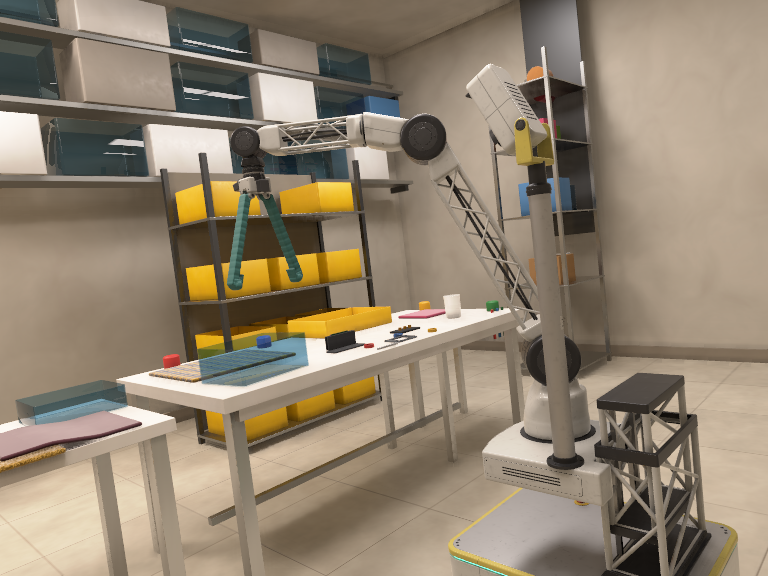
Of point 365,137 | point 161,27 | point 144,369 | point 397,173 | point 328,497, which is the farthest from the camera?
point 397,173

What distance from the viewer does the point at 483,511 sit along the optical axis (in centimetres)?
240.9

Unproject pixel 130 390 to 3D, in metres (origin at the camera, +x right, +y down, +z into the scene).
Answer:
(-1.015, 0.410, 2.262)

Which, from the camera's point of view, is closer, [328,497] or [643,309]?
[328,497]

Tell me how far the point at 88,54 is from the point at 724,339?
498.2 cm

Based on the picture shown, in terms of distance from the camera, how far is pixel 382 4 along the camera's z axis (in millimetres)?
4975

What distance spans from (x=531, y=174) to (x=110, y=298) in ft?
12.083

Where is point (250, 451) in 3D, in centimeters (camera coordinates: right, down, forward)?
(-83.7, 102.5, 354.5)

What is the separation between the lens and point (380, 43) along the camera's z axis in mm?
5904

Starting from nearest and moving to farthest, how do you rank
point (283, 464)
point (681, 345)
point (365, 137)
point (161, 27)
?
point (365, 137) → point (283, 464) → point (161, 27) → point (681, 345)

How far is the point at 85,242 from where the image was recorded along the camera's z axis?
13.254ft

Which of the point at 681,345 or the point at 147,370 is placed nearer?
the point at 147,370

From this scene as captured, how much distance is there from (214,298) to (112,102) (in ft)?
4.907

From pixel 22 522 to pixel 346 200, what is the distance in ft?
9.053

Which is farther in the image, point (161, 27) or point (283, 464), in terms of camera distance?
point (161, 27)

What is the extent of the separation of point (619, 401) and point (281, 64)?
14.030 feet

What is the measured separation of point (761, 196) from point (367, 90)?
3.518m

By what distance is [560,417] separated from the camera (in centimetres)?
136.6

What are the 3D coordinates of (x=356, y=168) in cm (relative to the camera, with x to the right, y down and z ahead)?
(-20.6, -89.7, 424.1)

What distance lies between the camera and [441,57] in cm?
583.6

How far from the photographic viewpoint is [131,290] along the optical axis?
167.73 inches

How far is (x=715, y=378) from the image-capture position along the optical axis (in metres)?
3.939

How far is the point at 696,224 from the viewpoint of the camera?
4415 millimetres
